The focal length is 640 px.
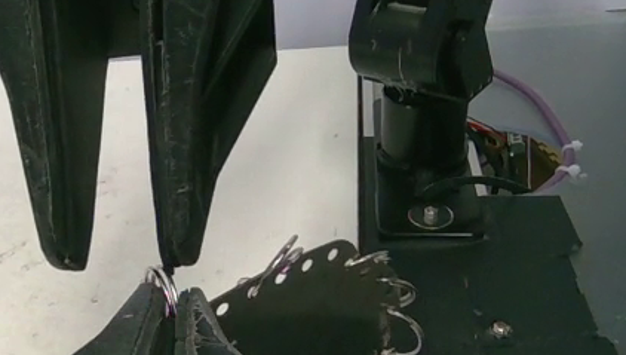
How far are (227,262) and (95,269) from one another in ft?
0.32

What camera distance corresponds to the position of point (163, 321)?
0.12 meters

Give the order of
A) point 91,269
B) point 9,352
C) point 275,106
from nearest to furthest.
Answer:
1. point 9,352
2. point 91,269
3. point 275,106

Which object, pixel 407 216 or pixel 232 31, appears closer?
pixel 232 31

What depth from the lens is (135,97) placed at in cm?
67.6

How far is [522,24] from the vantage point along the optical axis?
0.76 m

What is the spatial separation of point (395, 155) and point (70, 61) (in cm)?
38.0

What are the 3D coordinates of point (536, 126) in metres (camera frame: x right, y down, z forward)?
(0.183, -0.041, 0.583)

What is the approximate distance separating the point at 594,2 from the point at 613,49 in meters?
0.10

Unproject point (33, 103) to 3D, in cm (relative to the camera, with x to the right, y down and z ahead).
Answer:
(-6.1, -1.7, 13.5)

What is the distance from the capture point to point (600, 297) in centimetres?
41.2

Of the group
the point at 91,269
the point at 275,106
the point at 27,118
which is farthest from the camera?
the point at 275,106

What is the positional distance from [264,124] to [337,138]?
7.5cm

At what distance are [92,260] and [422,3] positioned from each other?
0.28 m

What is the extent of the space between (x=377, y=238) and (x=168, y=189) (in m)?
0.34

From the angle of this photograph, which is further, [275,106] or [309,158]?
[275,106]

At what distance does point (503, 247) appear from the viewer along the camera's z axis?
1.481 ft

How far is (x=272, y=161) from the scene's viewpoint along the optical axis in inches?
21.90

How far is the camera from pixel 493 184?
0.50 meters

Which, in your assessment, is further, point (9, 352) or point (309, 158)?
point (309, 158)

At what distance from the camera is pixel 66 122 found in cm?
14.2

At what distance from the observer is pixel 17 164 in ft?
1.89

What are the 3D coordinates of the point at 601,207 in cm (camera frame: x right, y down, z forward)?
(19.6, 2.2, 48.5)
